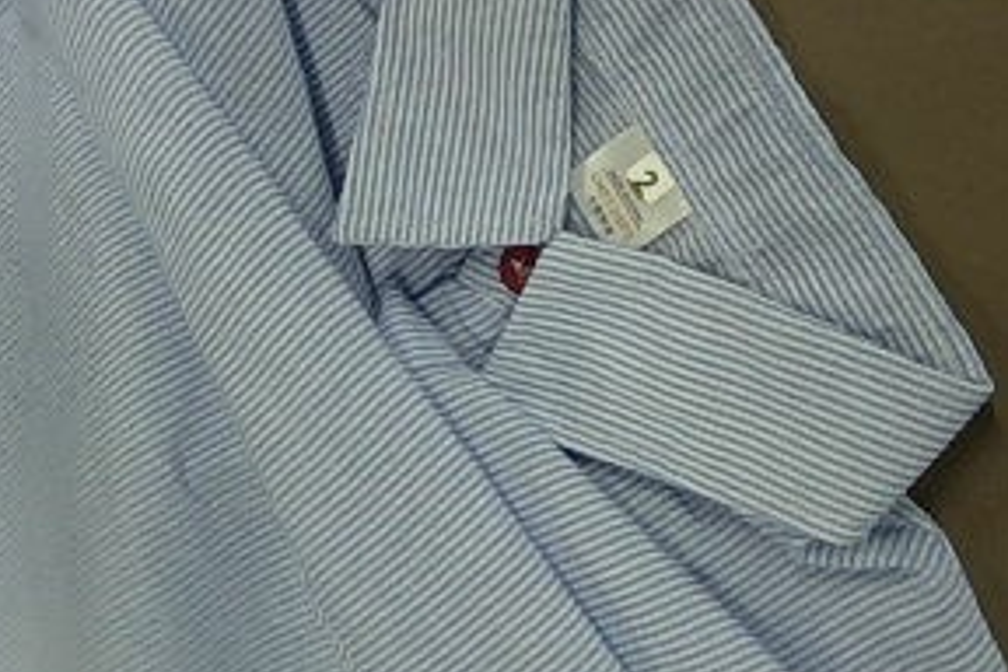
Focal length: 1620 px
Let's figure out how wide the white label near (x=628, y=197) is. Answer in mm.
21
